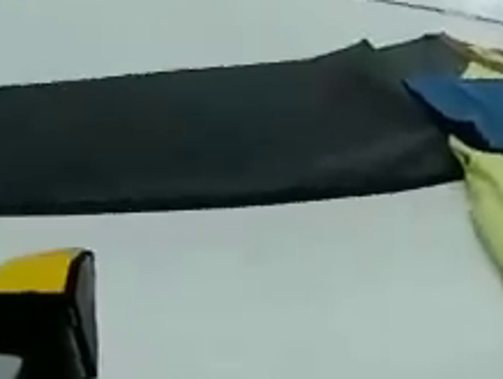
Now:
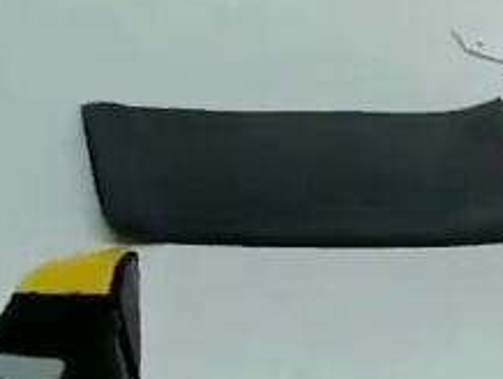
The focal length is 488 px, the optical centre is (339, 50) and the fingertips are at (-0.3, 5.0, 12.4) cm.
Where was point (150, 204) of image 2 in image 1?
out of view
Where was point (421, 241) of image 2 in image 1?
[282, 195]
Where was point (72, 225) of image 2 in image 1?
out of view
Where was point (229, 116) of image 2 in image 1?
[72, 86]
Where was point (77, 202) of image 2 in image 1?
out of view
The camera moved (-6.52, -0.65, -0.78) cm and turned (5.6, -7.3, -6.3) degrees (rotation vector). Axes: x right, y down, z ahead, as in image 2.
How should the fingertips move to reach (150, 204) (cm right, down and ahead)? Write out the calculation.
Match in image 1: out of view, so can't triangulate
Estimated depth ≈ 18.9 cm
Right of the camera ≈ -8.0 cm
Down from the camera ≈ 6.5 cm
Offset = (right, down, depth) - fingertips = (-8.0, 6.5, 18.9) - (-0.3, 5.0, 12.4) = (-7.7, 1.5, 6.5) cm
Between the fingers? no
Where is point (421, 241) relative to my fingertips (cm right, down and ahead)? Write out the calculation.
Match in image 1: (282, 195)
Lens distortion: too large to triangulate
Estimated depth ≈ 23.3 cm
Right of the camera ≈ 4.2 cm
Down from the camera ≈ 9.7 cm
Offset = (right, down, depth) - fingertips = (4.2, 9.7, 23.3) - (-0.3, 5.0, 12.4) = (4.5, 4.7, 10.9) cm
Between the fingers? no
